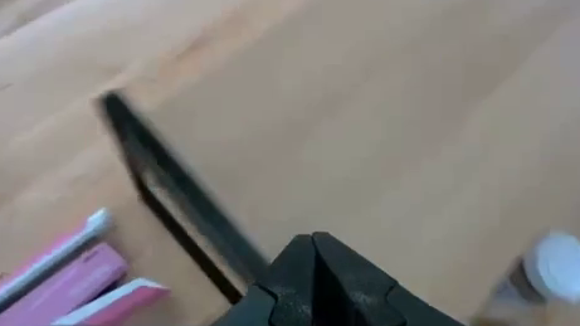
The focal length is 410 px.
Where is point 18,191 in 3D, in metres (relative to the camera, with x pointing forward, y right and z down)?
(0.319, -0.221, 0.023)

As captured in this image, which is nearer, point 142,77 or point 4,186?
point 4,186

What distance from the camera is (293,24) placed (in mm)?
424

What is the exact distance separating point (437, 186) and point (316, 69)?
0.542 feet

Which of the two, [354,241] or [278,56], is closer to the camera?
[354,241]

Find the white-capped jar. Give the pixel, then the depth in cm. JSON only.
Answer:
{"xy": [551, 269], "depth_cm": 28.1}

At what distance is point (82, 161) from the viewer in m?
0.337

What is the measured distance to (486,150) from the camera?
16.87 inches

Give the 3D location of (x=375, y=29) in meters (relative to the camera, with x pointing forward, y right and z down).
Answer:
(0.444, 0.090, -0.141)

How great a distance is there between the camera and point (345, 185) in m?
0.382

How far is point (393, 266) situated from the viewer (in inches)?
14.51

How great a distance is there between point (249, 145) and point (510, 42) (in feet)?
1.080

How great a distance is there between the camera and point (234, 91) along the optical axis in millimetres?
387

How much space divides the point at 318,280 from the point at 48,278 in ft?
0.942

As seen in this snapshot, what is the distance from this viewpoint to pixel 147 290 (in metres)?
0.298

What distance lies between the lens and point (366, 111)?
41.1 cm

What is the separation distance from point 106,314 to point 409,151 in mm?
305

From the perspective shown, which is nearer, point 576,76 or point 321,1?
point 321,1
